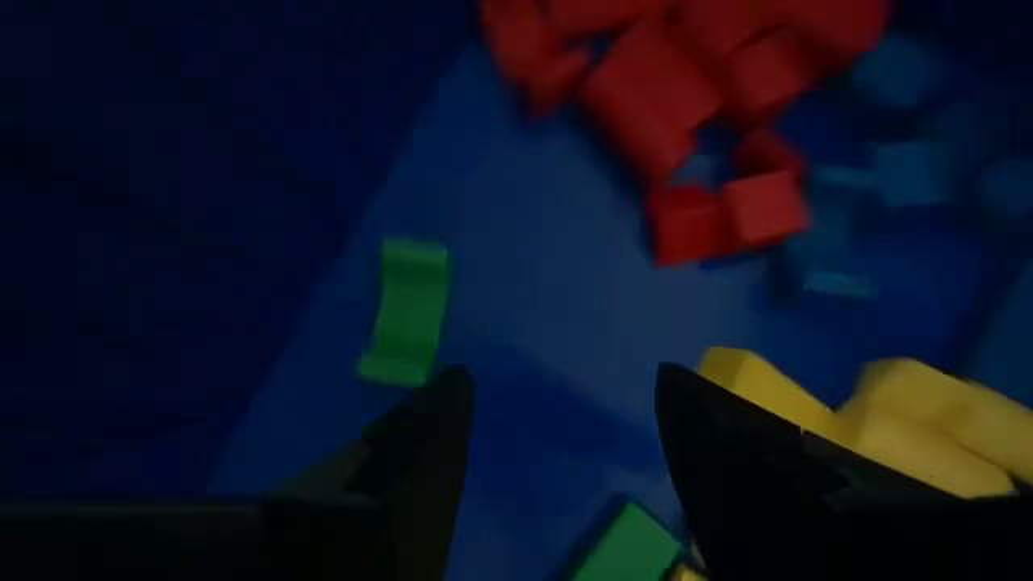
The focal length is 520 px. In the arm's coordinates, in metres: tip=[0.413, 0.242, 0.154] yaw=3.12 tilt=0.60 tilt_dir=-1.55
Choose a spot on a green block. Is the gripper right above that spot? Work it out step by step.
Green block: at (396, 363)
Where the gripper would land: (550, 410)
Offset right in the picture ≈ -0.072 m
Offset up in the picture ≈ 0.020 m
Picture right, in the arm's axes = (cos(yaw), sin(yaw)) = (cos(3.12), sin(3.12)) = (-1.000, 0.022)
Picture up, in the arm's axes = (-sin(yaw), cos(yaw)) = (-0.022, -1.000)
Move = offset right × picture right + offset up × picture up = -0.072 × (-1.000, 0.022) + 0.020 × (-0.022, -1.000) = (0.072, -0.022) m
Goal = tip + move = (0.413, 0.242) + (0.072, -0.022) = (0.485, 0.220) m
Distance to move = √(0.072² + (-0.022)²) = 0.075 m
Lined up (within 0.02 m)? 0.075 ≥ 0.02, so no
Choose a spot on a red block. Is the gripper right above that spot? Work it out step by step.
Red block: at (762, 199)
Where the gripper would land: (550, 410)
Offset right in the picture ≈ 0.100 m
Offset up in the picture ≈ 0.096 m
Picture right, in the arm's axes = (cos(yaw), sin(yaw)) = (cos(3.12), sin(3.12)) = (-1.000, 0.022)
Picture up, in the arm's axes = (-sin(yaw), cos(yaw)) = (-0.022, -1.000)
Move = offset right × picture right + offset up × picture up = 0.100 × (-1.000, 0.022) + 0.096 × (-0.022, -1.000) = (-0.102, -0.094) m
Goal = tip + move = (0.413, 0.242) + (-0.102, -0.094) = (0.311, 0.148) m
Distance to move = √((-0.102)² + (-0.094)²) = 0.139 m
Lined up (within 0.02 m)? 0.139 ≥ 0.02, so no
